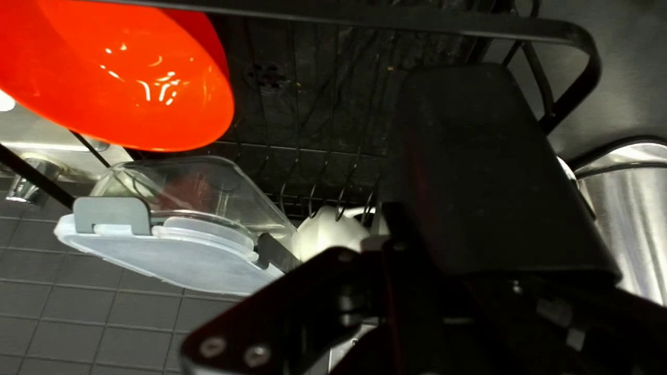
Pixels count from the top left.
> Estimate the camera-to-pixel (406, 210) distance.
14.4 cm
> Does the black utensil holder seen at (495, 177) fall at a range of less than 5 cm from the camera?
No
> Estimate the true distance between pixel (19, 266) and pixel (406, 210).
66.8 cm
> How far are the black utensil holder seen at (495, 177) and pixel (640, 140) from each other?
33.7 cm
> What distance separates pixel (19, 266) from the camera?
57.4 cm
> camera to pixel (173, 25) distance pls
16.9 cm
